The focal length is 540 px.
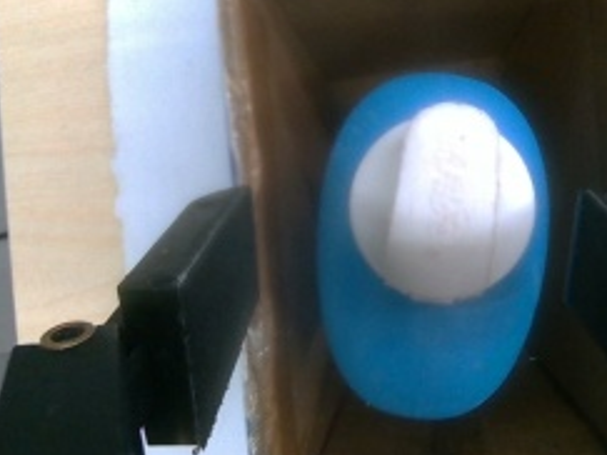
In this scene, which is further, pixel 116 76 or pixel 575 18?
pixel 116 76

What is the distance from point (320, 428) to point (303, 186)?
3.10 inches

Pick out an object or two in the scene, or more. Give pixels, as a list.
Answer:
- blue bottle (433, 246)

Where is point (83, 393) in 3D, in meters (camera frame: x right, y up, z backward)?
(-0.024, -0.018, -0.062)

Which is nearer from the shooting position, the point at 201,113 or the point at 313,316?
the point at 313,316

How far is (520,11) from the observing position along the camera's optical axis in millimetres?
191

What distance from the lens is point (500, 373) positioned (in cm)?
12.4

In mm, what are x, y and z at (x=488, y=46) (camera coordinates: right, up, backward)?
(81, 80, -229)

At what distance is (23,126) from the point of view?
0.351 metres

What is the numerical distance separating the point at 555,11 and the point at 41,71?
1.000 feet

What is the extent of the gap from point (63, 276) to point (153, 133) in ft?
0.347

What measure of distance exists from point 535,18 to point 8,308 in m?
1.157

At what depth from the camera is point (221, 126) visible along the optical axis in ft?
1.009

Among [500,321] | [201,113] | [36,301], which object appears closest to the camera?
[500,321]

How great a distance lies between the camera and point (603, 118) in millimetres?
134

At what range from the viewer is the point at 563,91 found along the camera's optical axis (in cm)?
16.4

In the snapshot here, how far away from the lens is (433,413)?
12.9 centimetres

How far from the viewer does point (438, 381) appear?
4.80 inches
